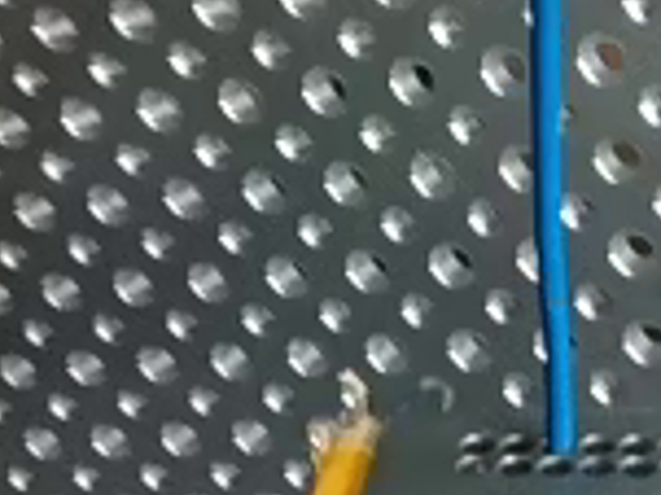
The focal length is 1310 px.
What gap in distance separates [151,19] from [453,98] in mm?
69

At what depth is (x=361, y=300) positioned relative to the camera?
0.958ft

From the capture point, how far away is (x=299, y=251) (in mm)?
294

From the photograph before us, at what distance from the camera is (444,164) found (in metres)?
0.27

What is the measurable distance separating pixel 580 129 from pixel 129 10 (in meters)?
0.10

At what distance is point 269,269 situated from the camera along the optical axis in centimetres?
30.0

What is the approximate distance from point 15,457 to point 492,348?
13.7 cm

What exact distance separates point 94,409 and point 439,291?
10.1 centimetres

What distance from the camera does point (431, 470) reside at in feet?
0.38

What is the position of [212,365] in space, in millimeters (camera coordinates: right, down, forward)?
(-27, 28, 316)

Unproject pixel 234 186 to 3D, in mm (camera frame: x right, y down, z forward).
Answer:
(-20, -13, 296)

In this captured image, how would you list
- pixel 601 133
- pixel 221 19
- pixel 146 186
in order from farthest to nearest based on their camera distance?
1. pixel 146 186
2. pixel 221 19
3. pixel 601 133

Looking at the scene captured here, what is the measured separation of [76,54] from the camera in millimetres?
301

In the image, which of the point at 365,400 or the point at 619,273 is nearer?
the point at 619,273

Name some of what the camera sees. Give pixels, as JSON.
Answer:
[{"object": "blue cable", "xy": [549, 67]}]

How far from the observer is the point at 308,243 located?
0.961 feet

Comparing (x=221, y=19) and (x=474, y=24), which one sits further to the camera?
(x=221, y=19)

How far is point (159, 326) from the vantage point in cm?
31.8
